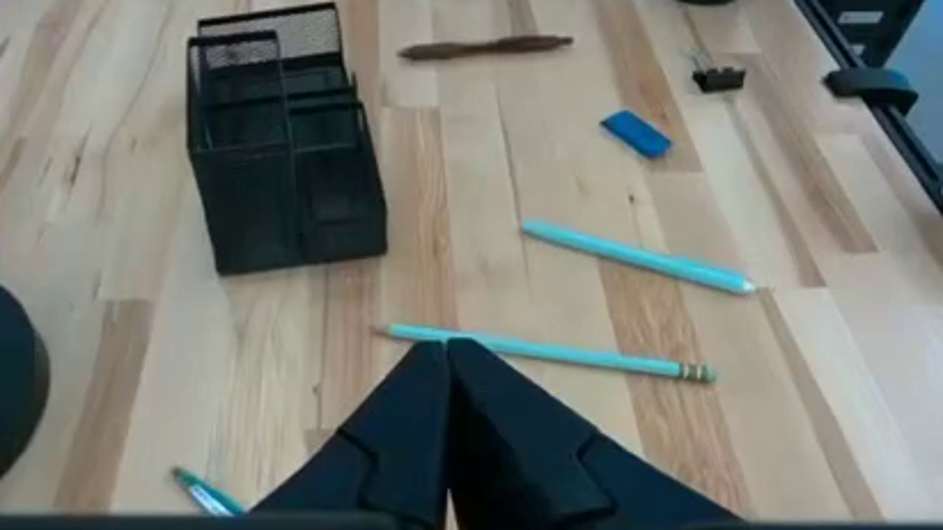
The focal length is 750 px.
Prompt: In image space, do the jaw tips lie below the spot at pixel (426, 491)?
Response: No.

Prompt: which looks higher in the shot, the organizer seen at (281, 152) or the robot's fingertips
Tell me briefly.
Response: The organizer seen at (281, 152) is higher in the shot.

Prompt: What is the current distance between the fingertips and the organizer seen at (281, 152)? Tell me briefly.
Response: Close to 0.290 m.

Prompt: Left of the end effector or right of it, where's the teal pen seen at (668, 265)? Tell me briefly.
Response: Right.

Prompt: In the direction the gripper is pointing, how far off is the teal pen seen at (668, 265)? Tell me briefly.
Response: 0.317 m.

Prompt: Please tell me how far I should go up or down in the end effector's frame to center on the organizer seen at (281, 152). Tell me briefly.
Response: Move the gripper 0.029 m down.

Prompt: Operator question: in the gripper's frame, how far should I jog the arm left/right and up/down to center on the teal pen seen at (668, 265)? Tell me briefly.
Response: Go 0.160 m right and 0.105 m down.

